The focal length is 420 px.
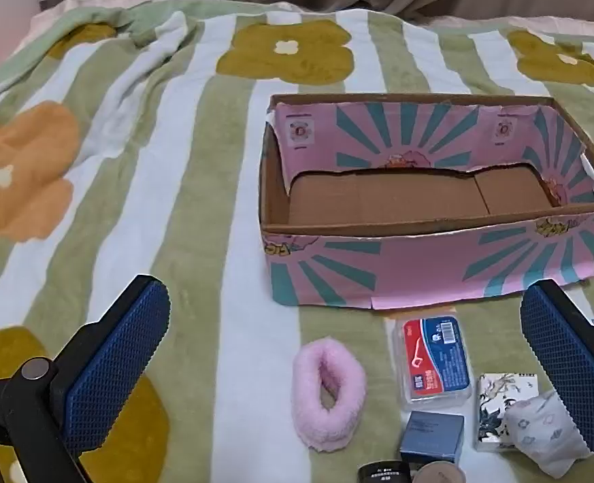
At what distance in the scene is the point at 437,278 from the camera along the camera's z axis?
33.5 centimetres

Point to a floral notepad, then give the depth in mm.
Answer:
(499, 409), 266 mm

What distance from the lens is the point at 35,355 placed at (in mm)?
324

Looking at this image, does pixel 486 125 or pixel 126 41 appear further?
pixel 126 41

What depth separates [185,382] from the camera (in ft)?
1.03

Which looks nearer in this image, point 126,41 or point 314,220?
point 314,220

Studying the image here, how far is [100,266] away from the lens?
1.300 ft

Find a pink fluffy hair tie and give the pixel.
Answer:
[330,392]

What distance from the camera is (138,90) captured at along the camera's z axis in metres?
0.59

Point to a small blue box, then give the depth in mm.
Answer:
[431,437], 250 mm

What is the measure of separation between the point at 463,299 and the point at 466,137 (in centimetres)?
17.9

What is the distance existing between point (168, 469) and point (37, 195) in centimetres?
39.4

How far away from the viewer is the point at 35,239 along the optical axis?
428mm

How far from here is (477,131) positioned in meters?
0.41

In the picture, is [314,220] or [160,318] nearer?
[160,318]

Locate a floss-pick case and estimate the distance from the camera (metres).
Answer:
[433,361], 0.301 metres

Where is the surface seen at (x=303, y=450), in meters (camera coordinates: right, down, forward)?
(0.001, 0.154, 0.279)

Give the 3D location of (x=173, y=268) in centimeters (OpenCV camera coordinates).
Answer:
(-11.7, 2.8, 38.5)

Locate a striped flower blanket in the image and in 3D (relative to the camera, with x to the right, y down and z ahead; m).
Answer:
[143,180], at (-0.189, -0.068, 0.485)

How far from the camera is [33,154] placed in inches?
19.43

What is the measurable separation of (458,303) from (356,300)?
0.303 feet

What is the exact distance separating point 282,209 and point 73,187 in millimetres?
306

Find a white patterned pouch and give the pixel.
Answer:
[544, 428]
